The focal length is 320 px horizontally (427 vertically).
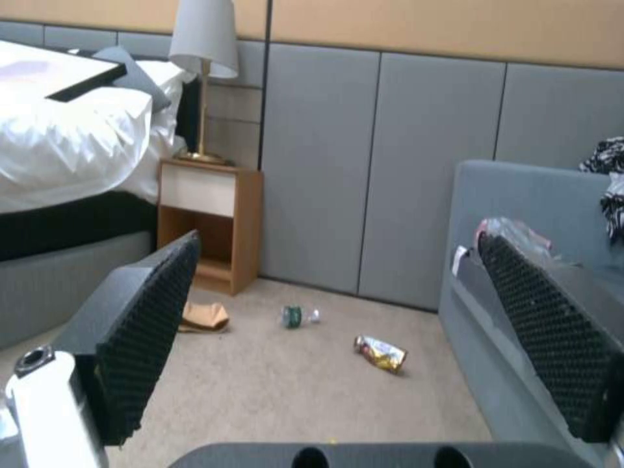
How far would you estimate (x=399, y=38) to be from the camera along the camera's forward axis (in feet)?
4.916

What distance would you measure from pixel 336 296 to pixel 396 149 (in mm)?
643

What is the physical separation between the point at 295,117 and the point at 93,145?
2.999 feet

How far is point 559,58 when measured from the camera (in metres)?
1.383

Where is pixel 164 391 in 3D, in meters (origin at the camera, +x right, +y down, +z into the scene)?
(-0.378, 0.307, 0.807)

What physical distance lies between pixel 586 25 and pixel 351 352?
1471mm

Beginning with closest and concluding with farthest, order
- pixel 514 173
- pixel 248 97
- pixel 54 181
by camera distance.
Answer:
pixel 54 181 < pixel 514 173 < pixel 248 97

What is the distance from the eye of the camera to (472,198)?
4.430 ft

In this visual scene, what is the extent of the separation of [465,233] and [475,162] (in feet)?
0.794

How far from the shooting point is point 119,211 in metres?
1.232

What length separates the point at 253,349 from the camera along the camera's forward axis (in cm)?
106.9

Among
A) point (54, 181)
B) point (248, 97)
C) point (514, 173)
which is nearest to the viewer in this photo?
point (54, 181)

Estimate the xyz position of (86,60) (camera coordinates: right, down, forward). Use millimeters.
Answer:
(-893, -514, 1245)

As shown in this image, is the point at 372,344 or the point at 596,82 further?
the point at 596,82

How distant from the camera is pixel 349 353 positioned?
1127mm

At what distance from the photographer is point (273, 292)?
161.0 cm

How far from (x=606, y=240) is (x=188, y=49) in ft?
6.027

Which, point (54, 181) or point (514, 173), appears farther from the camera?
point (514, 173)

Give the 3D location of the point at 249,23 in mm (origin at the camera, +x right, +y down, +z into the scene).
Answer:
(-318, -805, 1613)

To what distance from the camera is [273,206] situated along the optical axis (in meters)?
1.730

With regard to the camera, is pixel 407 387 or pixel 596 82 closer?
pixel 407 387

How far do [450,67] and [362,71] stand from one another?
410 mm

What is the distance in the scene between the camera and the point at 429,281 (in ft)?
5.312
